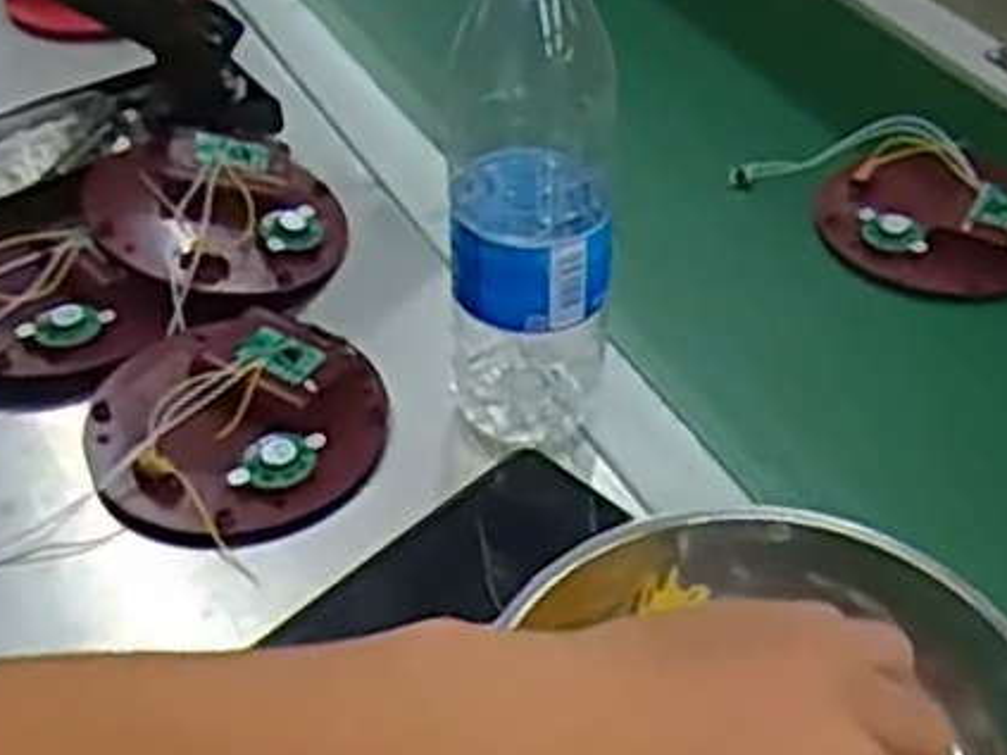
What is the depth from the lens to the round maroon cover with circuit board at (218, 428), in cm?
58.2
